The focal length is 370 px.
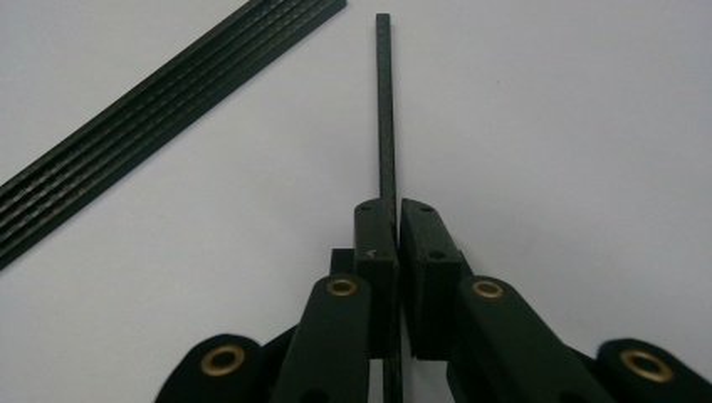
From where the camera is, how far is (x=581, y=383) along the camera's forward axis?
1.87 inches

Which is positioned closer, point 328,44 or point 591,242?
point 591,242

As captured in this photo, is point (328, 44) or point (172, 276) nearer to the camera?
point (172, 276)

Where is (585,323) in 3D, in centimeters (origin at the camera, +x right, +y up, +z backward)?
(6.6, -3.5, -10.4)

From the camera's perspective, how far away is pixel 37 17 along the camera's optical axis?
0.178 meters

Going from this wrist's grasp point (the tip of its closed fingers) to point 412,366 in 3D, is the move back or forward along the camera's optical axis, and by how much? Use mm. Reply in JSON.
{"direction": "back", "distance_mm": 29}

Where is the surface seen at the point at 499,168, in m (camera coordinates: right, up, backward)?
(0.050, 0.011, -0.126)

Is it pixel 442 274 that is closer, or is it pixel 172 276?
pixel 442 274

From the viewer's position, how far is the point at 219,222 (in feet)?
0.410

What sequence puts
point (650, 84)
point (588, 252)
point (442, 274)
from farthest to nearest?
point (650, 84)
point (588, 252)
point (442, 274)

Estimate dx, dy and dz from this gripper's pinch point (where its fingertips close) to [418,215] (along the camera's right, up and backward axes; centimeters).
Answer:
(0.7, 0.3, 2.3)

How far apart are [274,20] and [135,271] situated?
4.58 inches

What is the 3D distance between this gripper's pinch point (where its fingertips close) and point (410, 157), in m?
0.030

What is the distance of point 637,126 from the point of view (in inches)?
5.09

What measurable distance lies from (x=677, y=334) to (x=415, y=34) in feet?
0.453

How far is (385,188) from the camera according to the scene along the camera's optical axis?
0.123m

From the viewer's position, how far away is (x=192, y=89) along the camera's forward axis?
14.5cm

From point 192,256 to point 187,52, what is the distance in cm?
9.0

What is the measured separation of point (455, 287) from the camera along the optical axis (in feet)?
0.235

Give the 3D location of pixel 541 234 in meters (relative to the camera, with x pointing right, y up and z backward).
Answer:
(0.059, -0.010, -0.115)

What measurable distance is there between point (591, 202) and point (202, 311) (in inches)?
5.10

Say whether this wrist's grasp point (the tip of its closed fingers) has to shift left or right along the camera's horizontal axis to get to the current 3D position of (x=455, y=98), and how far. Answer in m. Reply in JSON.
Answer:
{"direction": "right", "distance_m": 0.030}

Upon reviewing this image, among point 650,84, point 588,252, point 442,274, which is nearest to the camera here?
point 442,274

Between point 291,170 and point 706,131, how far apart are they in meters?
0.146

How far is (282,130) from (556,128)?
0.101 metres

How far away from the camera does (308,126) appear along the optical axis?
13.9cm

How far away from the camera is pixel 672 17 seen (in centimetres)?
15.1
